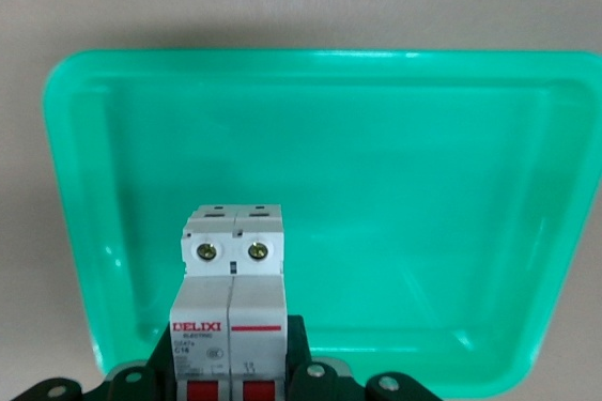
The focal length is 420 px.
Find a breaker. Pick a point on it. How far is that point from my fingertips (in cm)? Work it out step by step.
Where the fingertips would meet: at (235, 338), depth ≈ 16.4 cm
Breaker: at (233, 304), depth ≈ 13.1 cm
Forward = object depth − fingertip depth = 13.1 − 16.4 = -3.3 cm
Right of the fingertips ≈ 0.2 cm
Down from the fingertips ≈ -2.3 cm
Total distance = √(forward² + right² + down²) = √((-3.3)² + 0.2² + (-2.3)²) = 4.0 cm
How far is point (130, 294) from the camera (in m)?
0.316
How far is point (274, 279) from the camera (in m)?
0.145
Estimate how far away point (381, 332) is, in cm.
33.0
